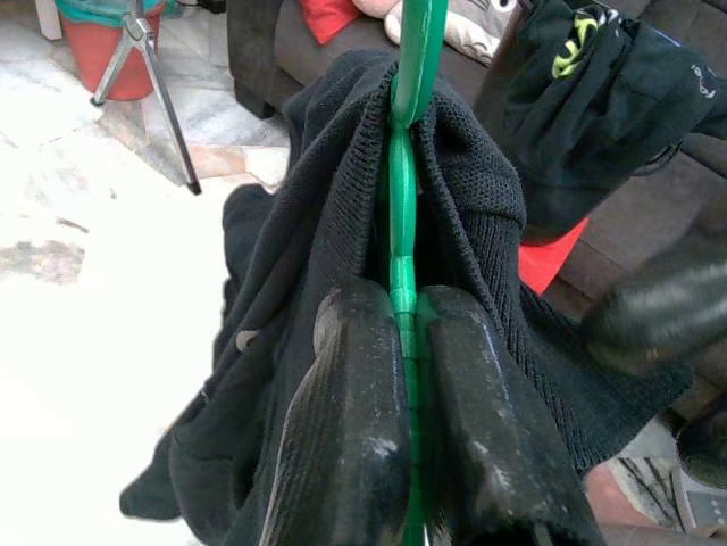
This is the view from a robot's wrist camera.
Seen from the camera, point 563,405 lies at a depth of 4.6 inches.
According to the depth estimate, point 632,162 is 20.7 inches from the camera.
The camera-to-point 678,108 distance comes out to 19.4 inches.
